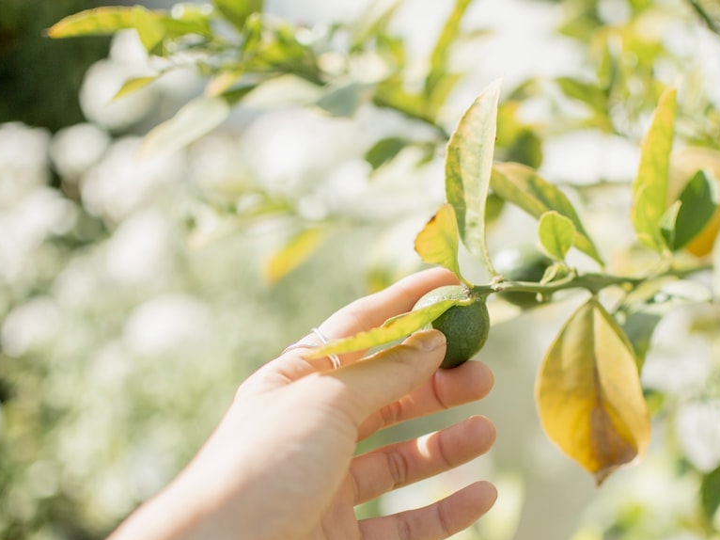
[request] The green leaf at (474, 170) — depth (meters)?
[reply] Maybe 0.458 meters.
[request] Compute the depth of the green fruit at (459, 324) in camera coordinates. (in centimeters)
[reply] 47.7 centimeters from the camera.
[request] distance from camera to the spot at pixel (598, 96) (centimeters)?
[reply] The depth is 63.2 centimeters.
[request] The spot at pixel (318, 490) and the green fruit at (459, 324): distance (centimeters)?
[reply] 8.7 centimeters
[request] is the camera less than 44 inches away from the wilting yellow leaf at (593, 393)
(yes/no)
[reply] yes
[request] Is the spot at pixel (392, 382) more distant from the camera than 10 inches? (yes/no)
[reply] yes
